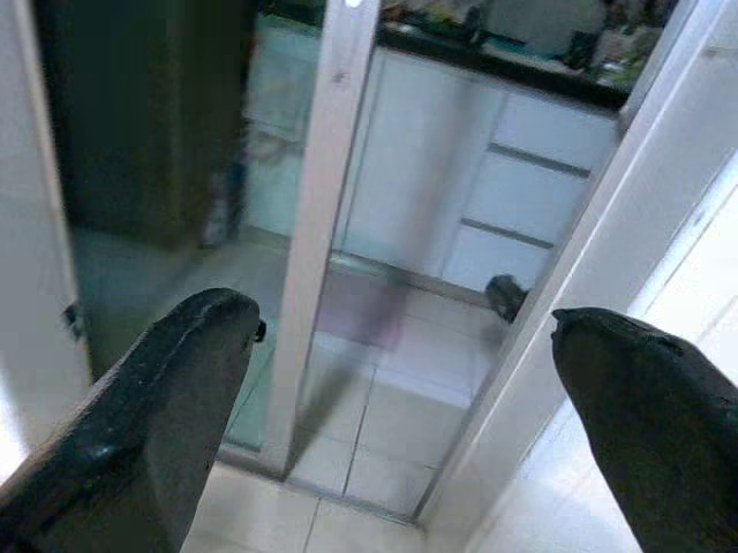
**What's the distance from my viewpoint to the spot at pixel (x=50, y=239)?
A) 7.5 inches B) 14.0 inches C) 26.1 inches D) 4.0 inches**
C

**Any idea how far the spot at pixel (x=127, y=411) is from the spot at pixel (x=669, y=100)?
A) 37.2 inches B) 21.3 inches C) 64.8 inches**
B

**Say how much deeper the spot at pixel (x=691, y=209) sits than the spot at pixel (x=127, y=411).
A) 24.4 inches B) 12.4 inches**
B

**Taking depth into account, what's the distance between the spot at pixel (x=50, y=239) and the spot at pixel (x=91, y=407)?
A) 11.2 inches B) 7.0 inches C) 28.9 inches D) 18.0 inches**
C

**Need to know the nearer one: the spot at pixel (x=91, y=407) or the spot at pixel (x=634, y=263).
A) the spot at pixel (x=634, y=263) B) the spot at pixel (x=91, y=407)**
B

